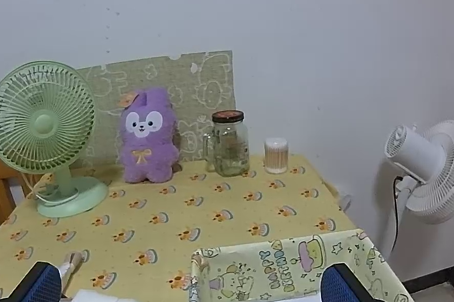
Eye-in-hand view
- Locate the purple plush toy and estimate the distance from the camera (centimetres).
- (x=148, y=136), 70.7 cm
